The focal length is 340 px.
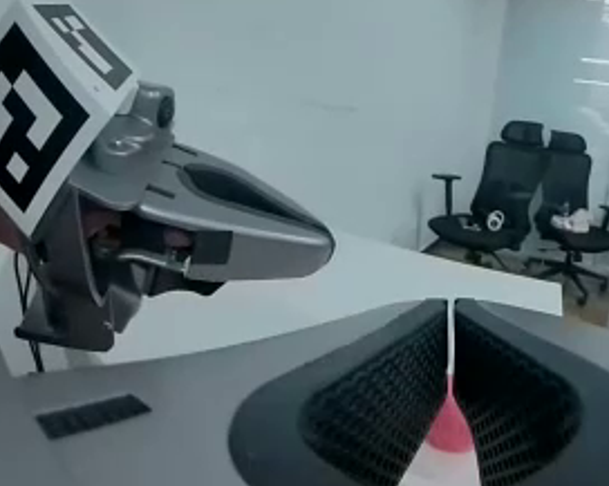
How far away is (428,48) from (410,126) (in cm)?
49.3

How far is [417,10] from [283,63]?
0.984m

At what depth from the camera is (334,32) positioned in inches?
43.54

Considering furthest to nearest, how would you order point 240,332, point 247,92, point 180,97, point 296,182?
point 296,182
point 247,92
point 180,97
point 240,332

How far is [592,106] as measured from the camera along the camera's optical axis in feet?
5.660

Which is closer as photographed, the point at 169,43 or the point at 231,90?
the point at 169,43

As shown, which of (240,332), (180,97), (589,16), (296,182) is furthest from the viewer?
(589,16)

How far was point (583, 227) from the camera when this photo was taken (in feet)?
5.917

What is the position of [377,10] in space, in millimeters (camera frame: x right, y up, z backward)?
(237, 978, -1219)

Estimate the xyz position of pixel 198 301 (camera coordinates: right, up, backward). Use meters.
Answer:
(-0.176, -0.098, -0.623)

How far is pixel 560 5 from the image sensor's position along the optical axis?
1.607 m

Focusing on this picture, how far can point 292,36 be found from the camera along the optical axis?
0.987 meters

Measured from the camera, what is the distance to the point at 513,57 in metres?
2.001

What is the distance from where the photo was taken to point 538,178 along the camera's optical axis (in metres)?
1.740

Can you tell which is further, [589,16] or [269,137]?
[589,16]

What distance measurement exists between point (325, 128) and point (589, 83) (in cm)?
213.2

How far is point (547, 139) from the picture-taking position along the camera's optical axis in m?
1.951

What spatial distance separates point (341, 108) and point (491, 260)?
5.585ft

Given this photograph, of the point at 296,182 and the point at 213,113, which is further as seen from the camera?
the point at 296,182

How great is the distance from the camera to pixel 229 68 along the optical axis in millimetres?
890

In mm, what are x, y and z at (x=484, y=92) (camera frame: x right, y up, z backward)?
(1374, 1166, -2245)

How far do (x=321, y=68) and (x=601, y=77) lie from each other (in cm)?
220.1

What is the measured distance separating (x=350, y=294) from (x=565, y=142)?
220.1cm
